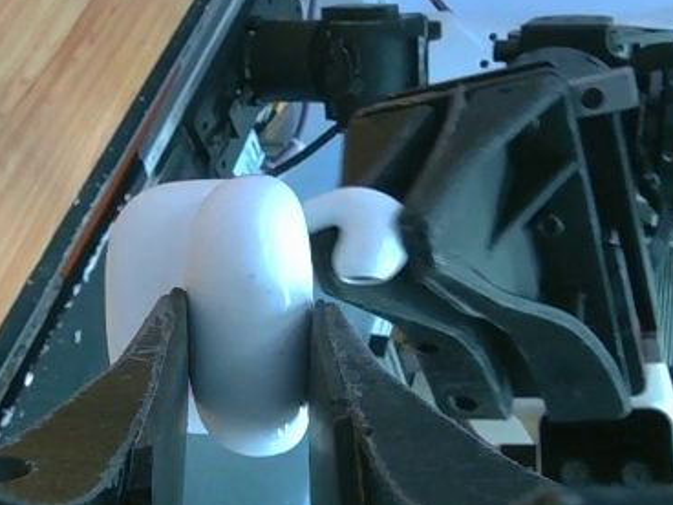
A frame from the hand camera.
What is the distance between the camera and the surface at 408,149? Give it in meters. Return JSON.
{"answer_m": 0.197}
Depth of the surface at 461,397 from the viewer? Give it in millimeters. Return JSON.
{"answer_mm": 244}
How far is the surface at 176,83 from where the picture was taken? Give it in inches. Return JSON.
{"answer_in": 20.8}
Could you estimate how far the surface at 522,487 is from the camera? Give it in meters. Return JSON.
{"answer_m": 0.073}
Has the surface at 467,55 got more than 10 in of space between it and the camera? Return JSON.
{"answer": true}
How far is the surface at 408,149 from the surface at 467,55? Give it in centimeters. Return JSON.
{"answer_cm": 36.3}
